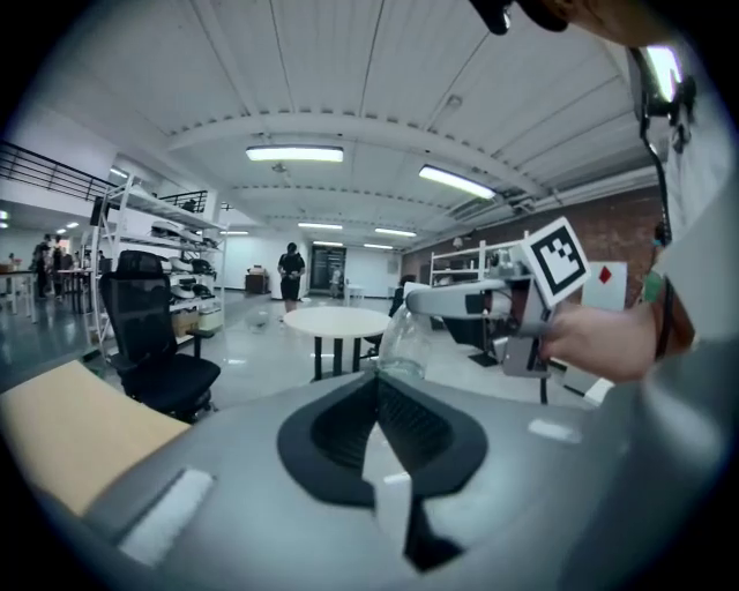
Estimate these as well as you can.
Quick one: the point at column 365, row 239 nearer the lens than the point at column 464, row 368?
No
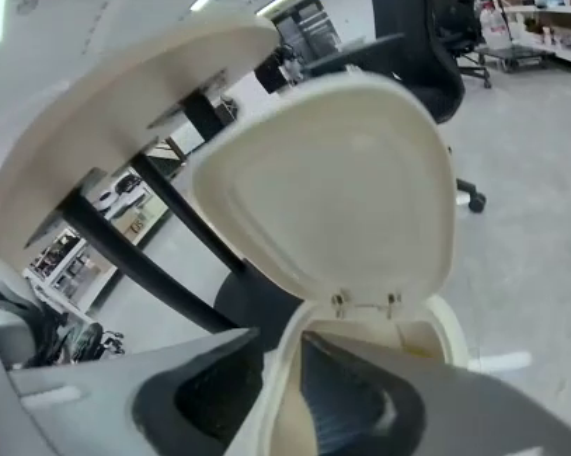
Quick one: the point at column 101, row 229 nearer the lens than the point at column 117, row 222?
Yes
